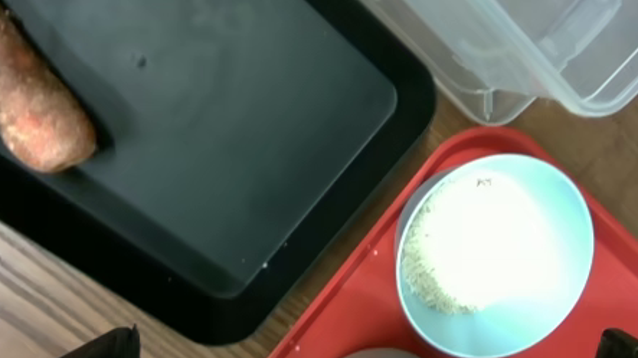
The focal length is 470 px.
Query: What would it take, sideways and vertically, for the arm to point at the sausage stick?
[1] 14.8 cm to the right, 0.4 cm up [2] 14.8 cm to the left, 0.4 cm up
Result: [2] 14.8 cm to the left, 0.4 cm up
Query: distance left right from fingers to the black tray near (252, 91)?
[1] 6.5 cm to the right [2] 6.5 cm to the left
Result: [2] 6.5 cm to the left
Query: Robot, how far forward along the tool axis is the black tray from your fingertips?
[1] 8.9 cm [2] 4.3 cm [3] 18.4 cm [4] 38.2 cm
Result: [3] 18.4 cm
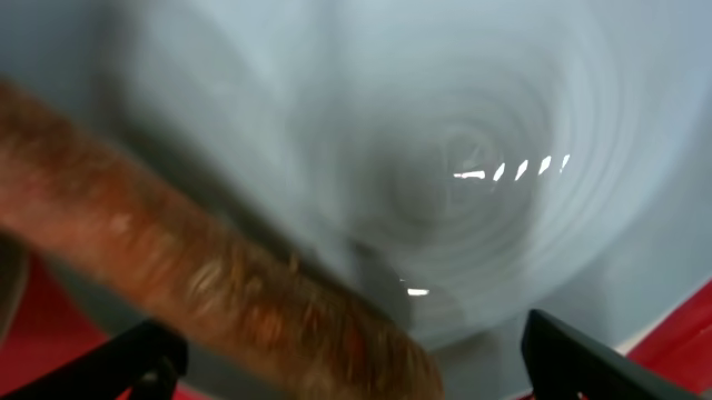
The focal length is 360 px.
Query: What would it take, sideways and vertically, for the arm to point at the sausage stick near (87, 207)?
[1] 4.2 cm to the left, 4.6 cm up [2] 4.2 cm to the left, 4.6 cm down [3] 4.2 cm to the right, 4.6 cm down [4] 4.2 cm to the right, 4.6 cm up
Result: [1] 4.2 cm to the left, 4.6 cm up
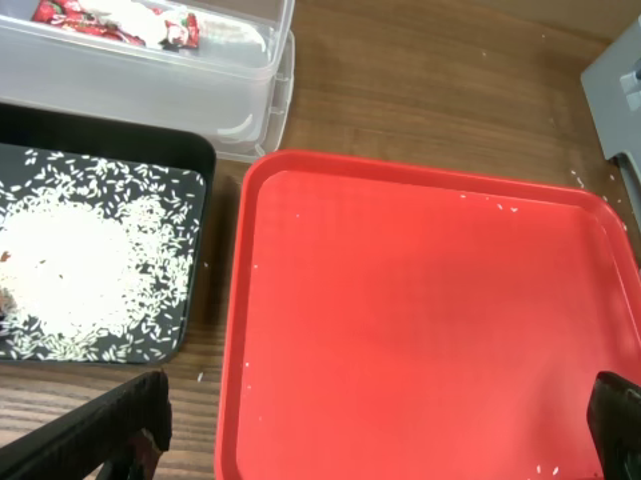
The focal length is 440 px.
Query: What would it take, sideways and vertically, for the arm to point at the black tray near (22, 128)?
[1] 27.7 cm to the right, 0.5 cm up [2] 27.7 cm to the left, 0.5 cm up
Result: [2] 27.7 cm to the left, 0.5 cm up
